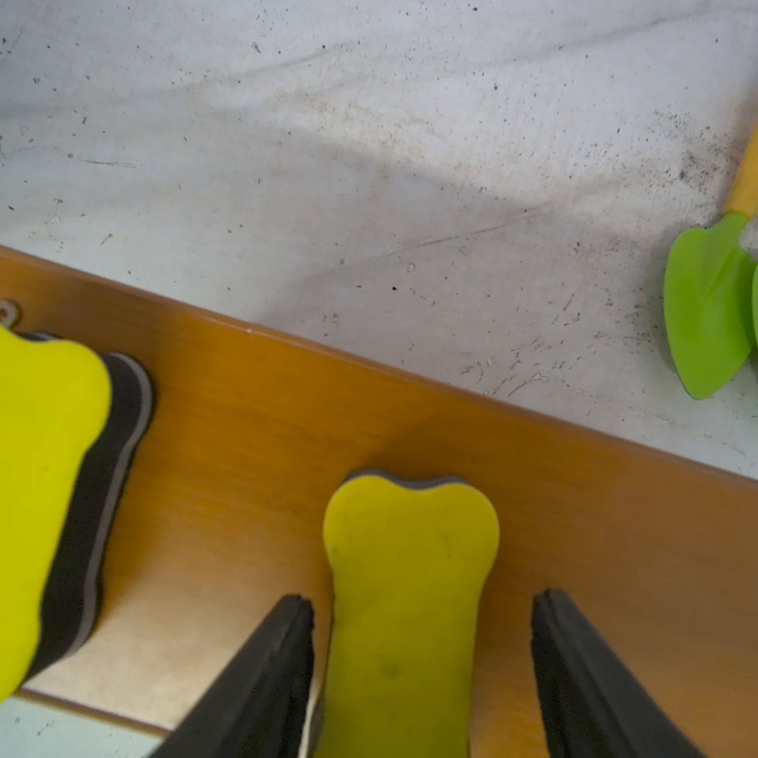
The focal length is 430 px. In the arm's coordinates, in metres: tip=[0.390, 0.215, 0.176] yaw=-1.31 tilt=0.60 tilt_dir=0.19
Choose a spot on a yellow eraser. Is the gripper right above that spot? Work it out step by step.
Yellow eraser: pixel (409, 539)
Going straight down, the gripper lands at: (423, 616)
Gap right in the picture ≈ -0.003 m
Gap up in the picture ≈ 0.016 m
Picture right, in the arm's axes = (cos(yaw), sin(yaw)) = (cos(-1.31), sin(-1.31)) = (0.258, -0.966)
Picture up, in the arm's axes = (-sin(yaw), cos(yaw)) = (0.966, 0.258)
Move = gap right · picture right + gap up · picture up = -0.003 · (0.258, -0.966) + 0.016 · (0.966, 0.258) = (0.015, 0.007) m
New position = tip + move = (0.390, 0.215) + (0.015, 0.007) = (0.405, 0.222) m
Length of the move = √(0.015² + 0.007²) = 0.017 m
Lined up (within 0.02 m)? 0.017 < 0.02, so yes
